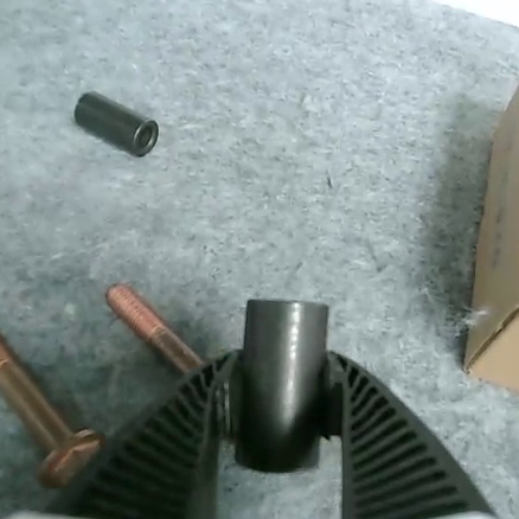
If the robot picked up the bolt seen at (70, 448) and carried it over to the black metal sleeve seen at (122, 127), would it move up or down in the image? up
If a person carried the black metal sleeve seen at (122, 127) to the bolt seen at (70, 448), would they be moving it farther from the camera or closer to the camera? closer
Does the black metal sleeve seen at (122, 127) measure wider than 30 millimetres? no
